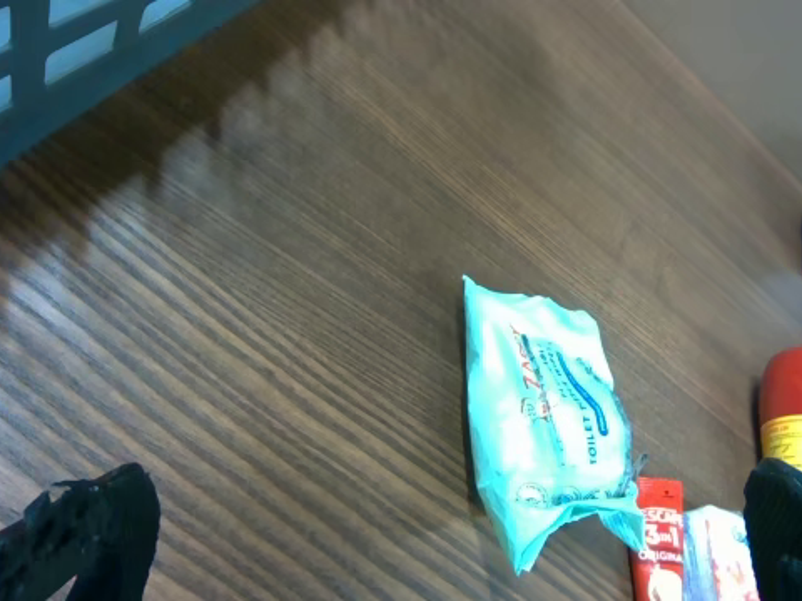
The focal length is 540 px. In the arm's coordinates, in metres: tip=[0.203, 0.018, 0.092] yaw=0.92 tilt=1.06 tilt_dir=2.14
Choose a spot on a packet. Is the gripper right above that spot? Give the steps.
Packet: pixel (550, 426)
Where the gripper would land: (286, 540)
Error right in the picture ≈ 0.083 m
Error up in the picture ≈ 0.042 m
Picture right, in the arm's axes = (cos(yaw), sin(yaw)) = (cos(0.92), sin(0.92)) = (0.606, 0.796)
Picture up, in the arm's axes = (-sin(yaw), cos(yaw)) = (-0.796, 0.606)
Move = error right × picture right + error up × picture up = 0.083 × (0.606, 0.796) + 0.042 × (-0.796, 0.606) = (0.017, 0.092) m
Target = tip + move = (0.203, 0.018) + (0.017, 0.092) = (0.220, 0.110) m
Distance to move = √(0.017² + 0.092²) = 0.094 m
Lined up (within 0.02 m)? 0.094 ≥ 0.02, so no
